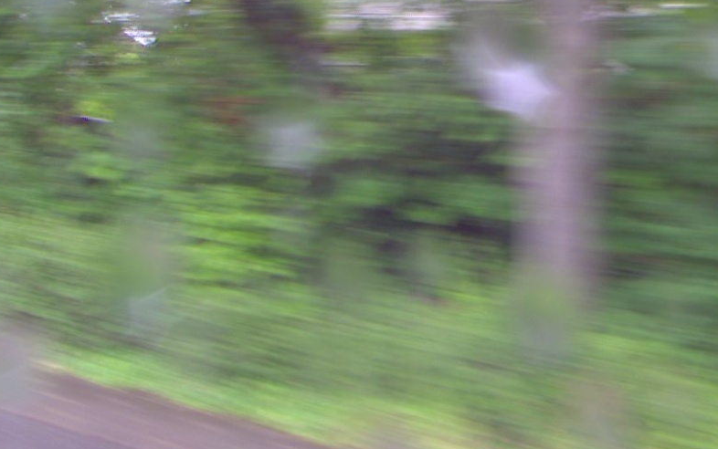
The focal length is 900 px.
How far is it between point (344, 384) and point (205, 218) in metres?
2.33

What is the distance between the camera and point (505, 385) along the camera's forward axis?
5432mm

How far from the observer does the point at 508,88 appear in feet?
24.8

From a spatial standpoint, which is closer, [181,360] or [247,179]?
[181,360]

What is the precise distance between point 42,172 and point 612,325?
214 inches

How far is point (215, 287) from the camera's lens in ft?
23.7

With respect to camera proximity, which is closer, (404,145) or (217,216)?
(404,145)

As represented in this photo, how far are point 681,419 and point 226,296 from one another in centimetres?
350

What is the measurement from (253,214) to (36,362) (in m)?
1.99

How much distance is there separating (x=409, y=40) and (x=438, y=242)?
2439 millimetres

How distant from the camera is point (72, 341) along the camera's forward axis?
736 centimetres

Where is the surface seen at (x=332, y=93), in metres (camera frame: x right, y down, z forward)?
(-0.21, -1.10, 7.98)

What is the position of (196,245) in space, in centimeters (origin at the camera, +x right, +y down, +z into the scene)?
(-129, 17, 745)

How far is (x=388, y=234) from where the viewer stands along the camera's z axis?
766 cm

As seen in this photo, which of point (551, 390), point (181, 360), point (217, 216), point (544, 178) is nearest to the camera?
point (551, 390)

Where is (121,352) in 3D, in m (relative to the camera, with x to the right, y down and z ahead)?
(-1.81, 0.96, 7.12)

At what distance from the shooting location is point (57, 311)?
24.0ft

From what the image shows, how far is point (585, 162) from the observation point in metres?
5.89

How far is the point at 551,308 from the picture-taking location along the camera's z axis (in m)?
6.21

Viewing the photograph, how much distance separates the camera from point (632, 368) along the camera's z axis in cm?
505

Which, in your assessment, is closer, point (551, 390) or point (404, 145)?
point (551, 390)

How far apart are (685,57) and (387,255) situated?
13.1 feet

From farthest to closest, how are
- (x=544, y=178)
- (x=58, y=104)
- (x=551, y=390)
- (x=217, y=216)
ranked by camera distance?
(x=58, y=104) > (x=217, y=216) > (x=544, y=178) > (x=551, y=390)
